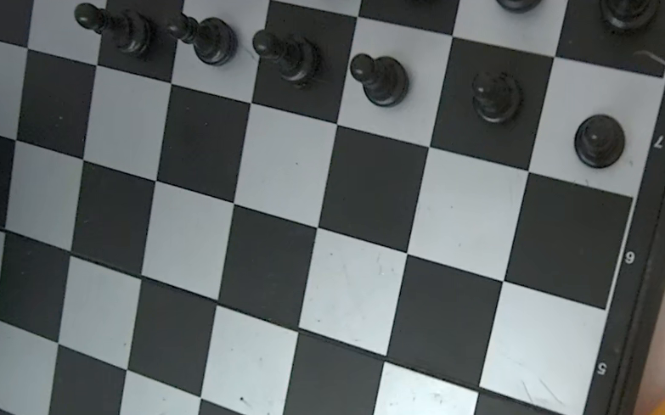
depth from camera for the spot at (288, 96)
22.4 cm.
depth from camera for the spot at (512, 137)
18.4 cm.
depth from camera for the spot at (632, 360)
16.2 cm.
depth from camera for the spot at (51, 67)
27.7 cm.
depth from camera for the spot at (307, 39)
22.1 cm.
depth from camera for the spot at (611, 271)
16.7 cm.
